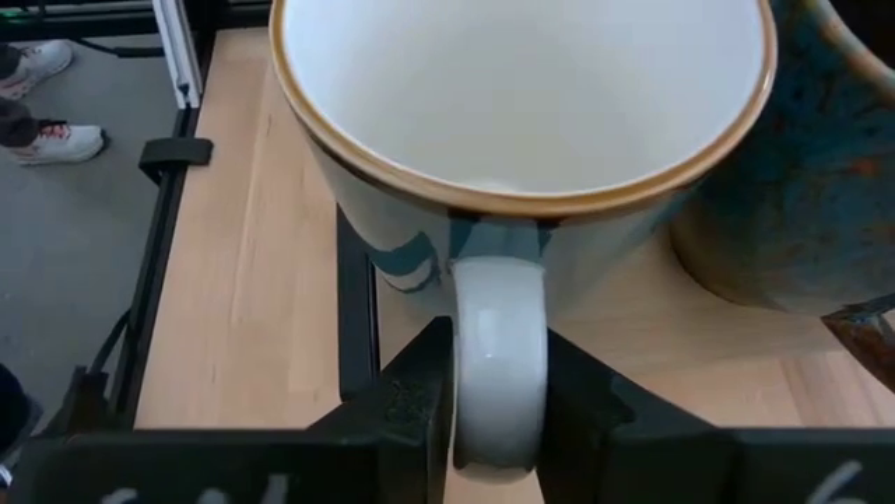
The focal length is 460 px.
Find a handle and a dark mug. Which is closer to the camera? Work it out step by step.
Handle: at (501, 319), depth: about 7.8 cm
Dark mug: at (785, 223), depth: about 12.2 cm
Comparison: 7.8 < 12.2
Closer to the camera: handle
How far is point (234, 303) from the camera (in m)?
0.343
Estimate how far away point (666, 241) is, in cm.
19.7
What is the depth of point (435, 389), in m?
0.070
